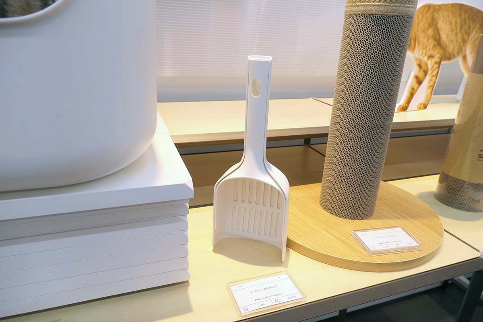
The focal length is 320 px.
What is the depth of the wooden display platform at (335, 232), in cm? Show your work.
Opposite edges: (287, 226), (443, 227)
True size ≈ 32.1 cm
Size in pixels = √((443 − 287)² + (227 − 226)²) = 156 px
Depth = focal length × true size / size in pixels = 320 × 32.1 / 156 = 65.8 cm
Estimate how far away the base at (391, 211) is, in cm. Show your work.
Opposite edges: (287, 226), (443, 226)
True size ≈ 32.1 cm
Size in pixels = 443 − 287 = 156 px
Depth = focal length × true size / size in pixels = 320 × 32.1 / 156 = 65.8 cm
